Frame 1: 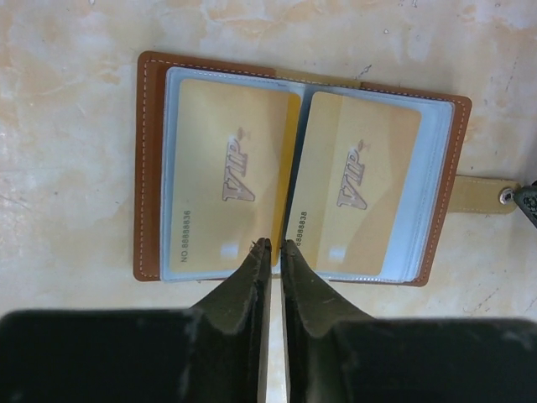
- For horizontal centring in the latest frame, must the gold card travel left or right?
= left
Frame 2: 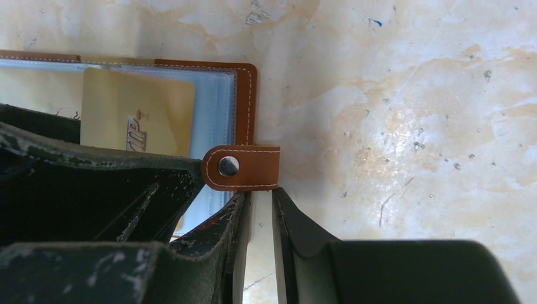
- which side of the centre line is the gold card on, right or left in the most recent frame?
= left
